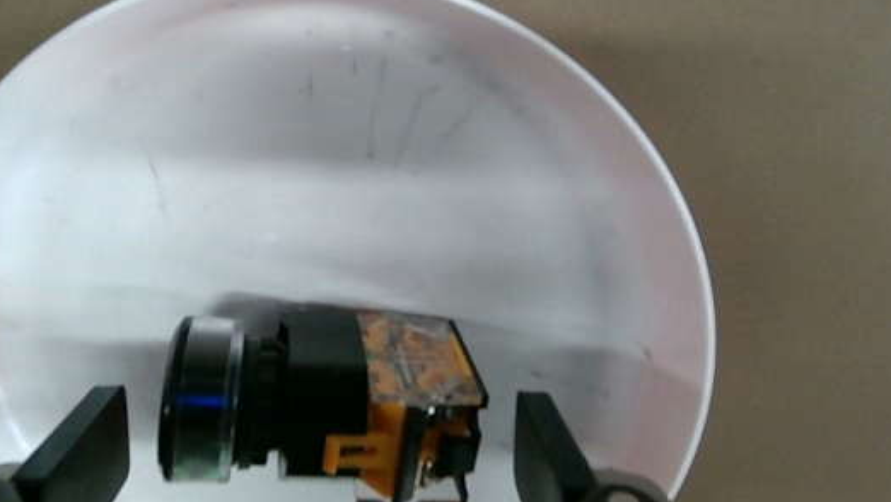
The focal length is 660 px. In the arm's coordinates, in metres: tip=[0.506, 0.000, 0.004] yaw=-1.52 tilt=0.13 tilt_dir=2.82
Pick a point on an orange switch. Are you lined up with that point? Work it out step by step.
Orange switch: pixel (364, 453)
Spot straight below the gripper: (328, 407)
Gap right in the image ≈ 0.010 m
Gap up in the image ≈ 0.005 m, after correcting for the viewing angle (in raw pixels, the point is below the landing spot)
Image right, in the arm's axes = (cos(yaw), sin(yaw)) = (cos(-1.52), sin(-1.52)) = (0.051, -0.999)
Image up, in the arm's axes = (-sin(yaw), cos(yaw)) = (0.999, 0.051)
Move = gap right * image right + gap up * image up = 0.010 * (0.051, -0.999) + 0.005 * (0.999, 0.051) = (0.006, -0.010) m
Goal = tip + move = (0.506, 0.000) + (0.006, -0.010) = (0.512, -0.010) m
Distance to move = sqrt(0.006^2 + (-0.010)^2) = 0.012 m
Lined up (within 0.02 m)? 0.012 < 0.02, so yes
